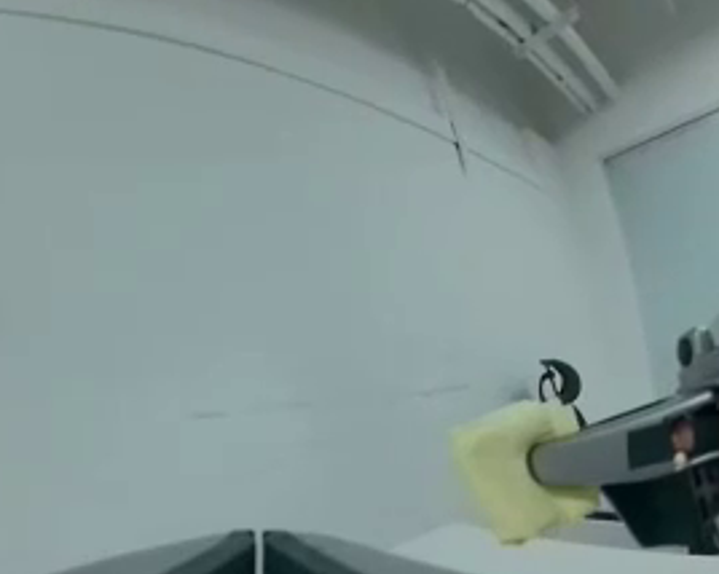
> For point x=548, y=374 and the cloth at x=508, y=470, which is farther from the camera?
point x=548, y=374
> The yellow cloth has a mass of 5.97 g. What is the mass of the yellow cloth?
The yellow cloth has a mass of 5.97 g.
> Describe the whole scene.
A large, pale white surface fills most of the view, with a few faint dark marks and a thin line curving across its upper part. A grey and black robot arm reaches in from the right with a yellow cloth at its end, and the tips of a gripper show at the bottom edge. White pipes or rails run along the ceiling at the upper right.
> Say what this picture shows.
A robot arm is holding a yellow cloth up near a large white surface with faint marks on it.
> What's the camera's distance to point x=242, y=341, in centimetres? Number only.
95.3
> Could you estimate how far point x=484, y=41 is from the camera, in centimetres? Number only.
274.7
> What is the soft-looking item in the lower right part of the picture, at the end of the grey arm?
It is a pale yellow cloth.
